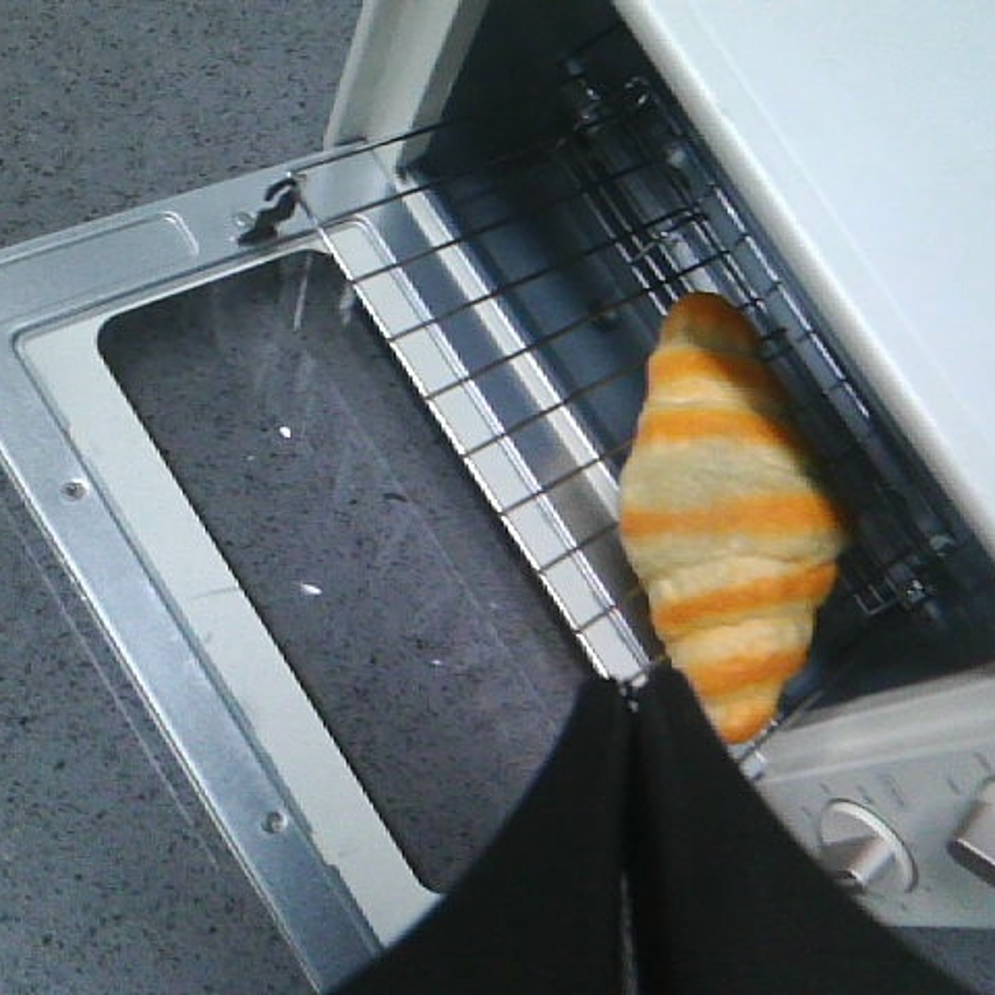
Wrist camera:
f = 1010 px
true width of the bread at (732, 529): 67 mm
